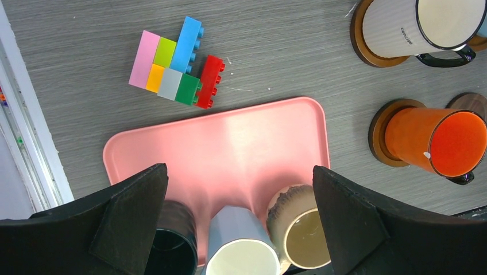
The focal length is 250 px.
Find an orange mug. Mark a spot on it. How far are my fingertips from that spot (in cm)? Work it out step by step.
Where the fingertips would meet: at (239, 168), depth ≈ 14.9 cm
Orange mug: at (435, 137), depth ≈ 30.1 cm
Ahead = object depth - fingertip depth = 30.1 - 14.9 = 15.2 cm
Right of the fingertips ≈ 23.8 cm
Down from the fingertips ≈ -2.0 cm
Straight-line distance = √(ahead² + right² + down²) = √(15.2² + 23.8² + (-2.0)²) = 28.3 cm
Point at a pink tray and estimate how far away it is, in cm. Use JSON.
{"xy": [240, 153], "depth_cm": 35.9}
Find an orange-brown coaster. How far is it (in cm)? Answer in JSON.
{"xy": [398, 104], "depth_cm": 37.6}
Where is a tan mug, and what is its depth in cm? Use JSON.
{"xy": [291, 231], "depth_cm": 29.7}
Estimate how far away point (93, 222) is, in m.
0.077
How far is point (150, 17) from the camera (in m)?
0.306
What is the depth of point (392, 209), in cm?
7.8
